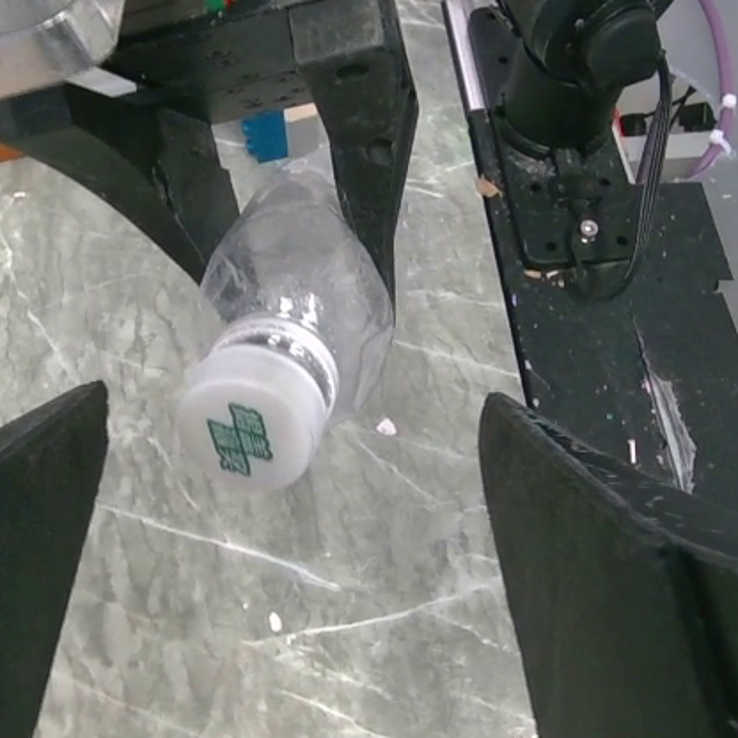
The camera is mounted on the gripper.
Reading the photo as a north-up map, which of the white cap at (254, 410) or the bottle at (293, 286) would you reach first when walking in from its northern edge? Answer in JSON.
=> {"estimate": "the bottle"}
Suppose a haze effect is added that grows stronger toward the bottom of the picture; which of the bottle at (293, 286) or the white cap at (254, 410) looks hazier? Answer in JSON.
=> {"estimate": "the white cap"}
